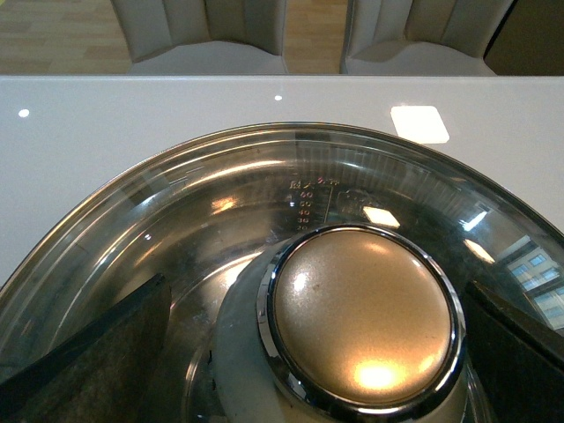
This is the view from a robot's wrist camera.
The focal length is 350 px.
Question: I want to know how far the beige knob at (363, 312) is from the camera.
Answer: ~7.4 centimeters

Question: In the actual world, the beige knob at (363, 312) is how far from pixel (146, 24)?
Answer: ~112.6 centimeters

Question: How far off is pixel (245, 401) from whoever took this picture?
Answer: ~8.1 centimeters

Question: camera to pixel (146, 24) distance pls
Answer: ~97.2 centimeters

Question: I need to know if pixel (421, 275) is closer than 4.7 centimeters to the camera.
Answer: no

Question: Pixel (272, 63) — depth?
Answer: ~101.1 centimeters

